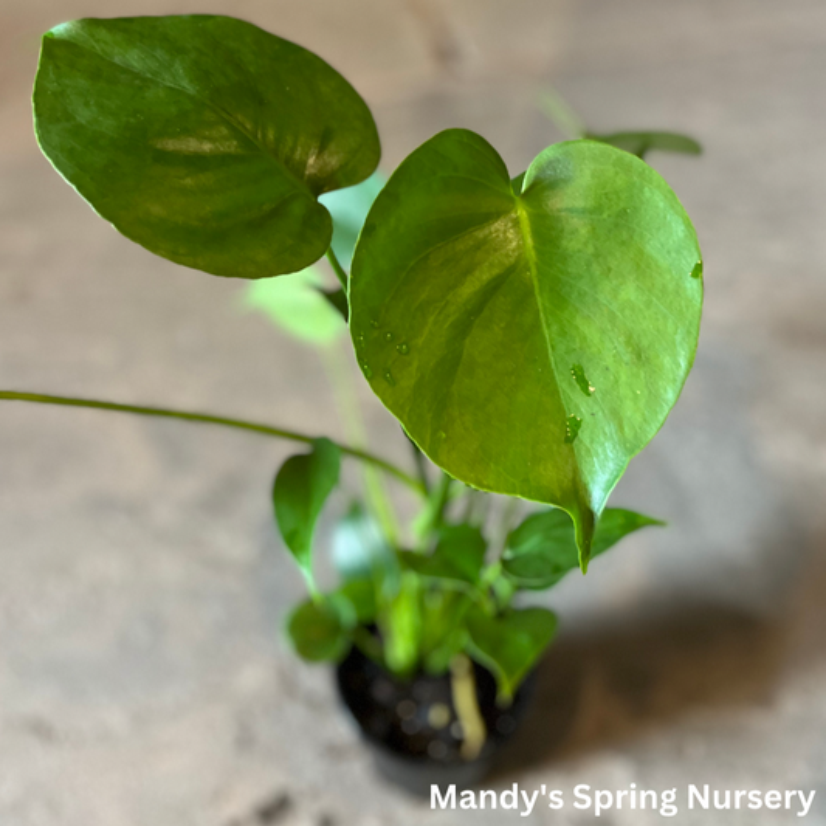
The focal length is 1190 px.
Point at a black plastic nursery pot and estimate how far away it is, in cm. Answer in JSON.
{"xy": [425, 722], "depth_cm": 67.0}
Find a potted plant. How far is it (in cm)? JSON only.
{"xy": [428, 326], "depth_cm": 37.8}
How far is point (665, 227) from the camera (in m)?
0.368
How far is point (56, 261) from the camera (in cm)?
94.7
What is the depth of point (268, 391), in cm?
87.4
